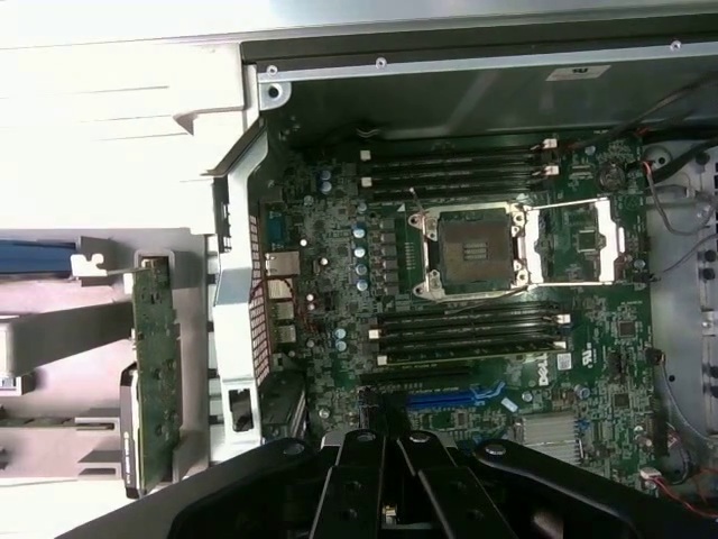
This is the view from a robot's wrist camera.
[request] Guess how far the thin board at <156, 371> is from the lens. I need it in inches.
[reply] I'd say 12.1in.
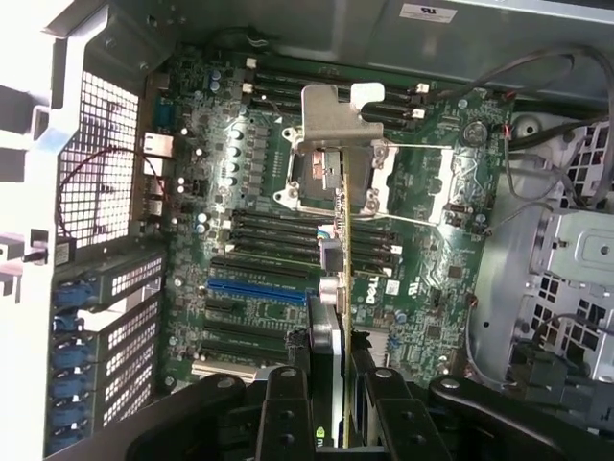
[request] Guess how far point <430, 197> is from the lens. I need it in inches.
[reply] I'd say 13.2in.
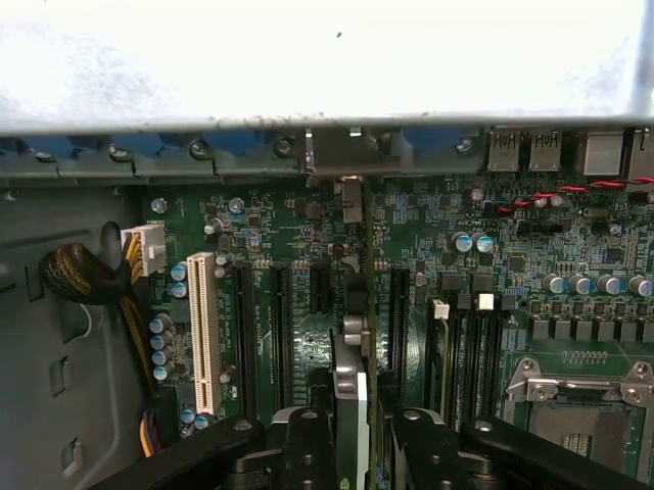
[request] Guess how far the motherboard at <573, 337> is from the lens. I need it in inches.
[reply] I'd say 7.8in.
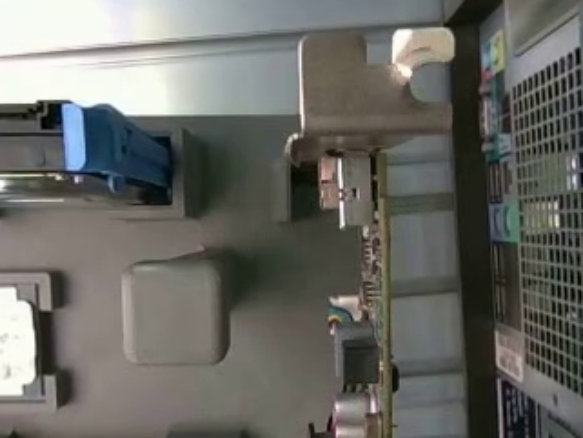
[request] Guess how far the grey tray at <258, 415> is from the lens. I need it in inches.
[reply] I'd say 13.3in.
